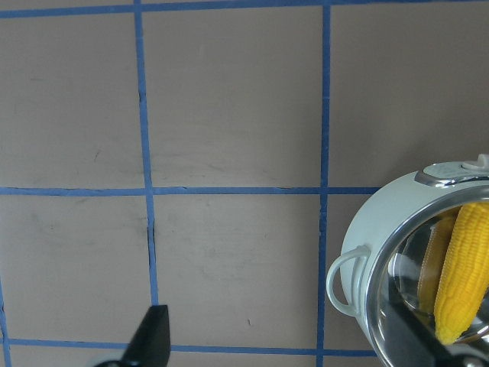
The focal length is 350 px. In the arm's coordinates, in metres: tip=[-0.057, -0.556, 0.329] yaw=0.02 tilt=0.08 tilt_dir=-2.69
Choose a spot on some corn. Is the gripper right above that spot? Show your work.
Corn: pixel (464, 279)
Going straight down, the gripper lands at: (273, 193)
Gap right in the picture ≈ 0.208 m
Gap up in the picture ≈ -0.080 m
Picture right, in the arm's axes = (cos(yaw), sin(yaw)) = (cos(0.02), sin(0.02)) = (1.000, 0.020)
Picture up, in the arm's axes = (-sin(yaw), cos(yaw)) = (-0.020, 1.000)
Move = gap right · picture right + gap up · picture up = 0.208 · (1.000, 0.020) + (-0.080) · (-0.020, 1.000) = (0.210, -0.076) m
Target = tip + move = (-0.057, -0.556) + (0.210, -0.076) = (0.153, -0.632) m
Length of the move = √(0.210² + (-0.076)²) = 0.223 m
Lined up (within 0.02 m)? 0.223 ≥ 0.02, so no
